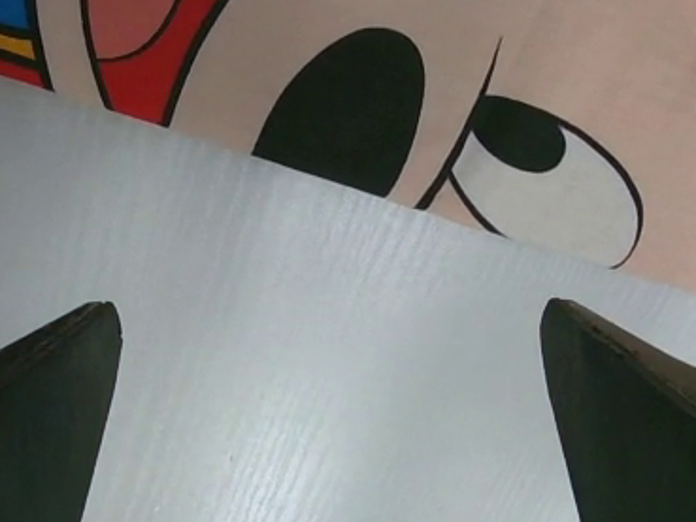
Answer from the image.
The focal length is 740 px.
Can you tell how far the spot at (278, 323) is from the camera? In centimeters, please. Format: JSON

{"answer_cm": 22.2}

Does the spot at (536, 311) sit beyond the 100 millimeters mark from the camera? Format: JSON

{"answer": true}

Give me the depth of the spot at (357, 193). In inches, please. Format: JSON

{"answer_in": 8.1}

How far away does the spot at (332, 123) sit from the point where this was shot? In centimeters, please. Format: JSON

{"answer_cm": 19.2}

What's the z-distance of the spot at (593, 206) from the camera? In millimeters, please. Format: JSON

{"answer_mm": 226}

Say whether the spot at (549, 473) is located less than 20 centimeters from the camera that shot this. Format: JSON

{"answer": false}

